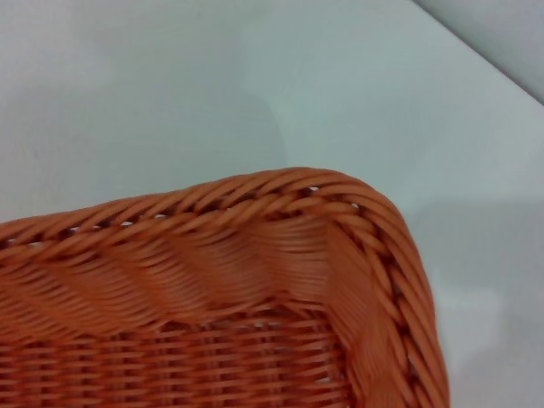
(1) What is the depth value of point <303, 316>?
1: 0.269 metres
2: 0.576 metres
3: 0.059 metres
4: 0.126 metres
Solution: 1
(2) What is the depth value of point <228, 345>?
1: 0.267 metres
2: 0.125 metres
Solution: 1
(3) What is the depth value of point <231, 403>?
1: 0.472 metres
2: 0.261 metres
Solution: 2
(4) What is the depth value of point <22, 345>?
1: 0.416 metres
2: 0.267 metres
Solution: 2
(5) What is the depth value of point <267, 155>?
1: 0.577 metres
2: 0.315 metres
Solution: 2
